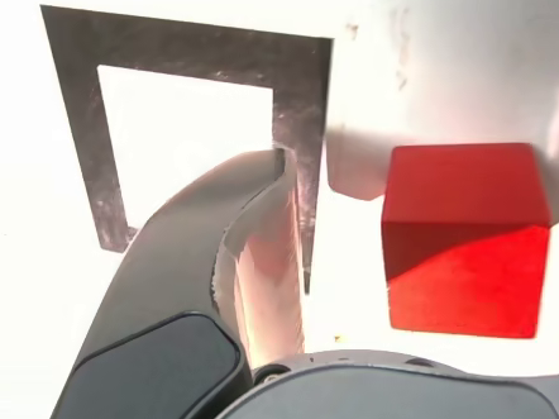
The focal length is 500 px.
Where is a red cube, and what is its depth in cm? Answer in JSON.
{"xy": [464, 214], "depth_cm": 11.7}
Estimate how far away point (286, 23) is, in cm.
14.1
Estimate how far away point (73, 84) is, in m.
0.17
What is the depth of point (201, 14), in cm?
14.6
